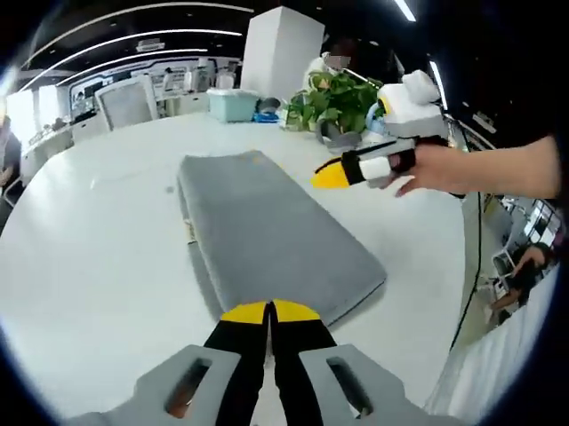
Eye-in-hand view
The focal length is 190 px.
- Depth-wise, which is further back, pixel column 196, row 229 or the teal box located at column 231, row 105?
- The teal box located at column 231, row 105, I'd say.
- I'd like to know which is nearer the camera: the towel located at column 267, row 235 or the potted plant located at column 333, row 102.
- The nearer one is the towel.
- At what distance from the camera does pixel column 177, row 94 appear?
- It's about 195.8cm away.
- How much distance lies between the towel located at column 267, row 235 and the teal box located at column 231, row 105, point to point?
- approx 64.6cm
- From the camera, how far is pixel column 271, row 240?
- The camera is 19.9cm from pixel column 271, row 240.
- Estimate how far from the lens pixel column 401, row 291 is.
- 18.4cm or so.
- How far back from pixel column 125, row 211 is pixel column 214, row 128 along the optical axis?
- It's 37.7cm farther away.
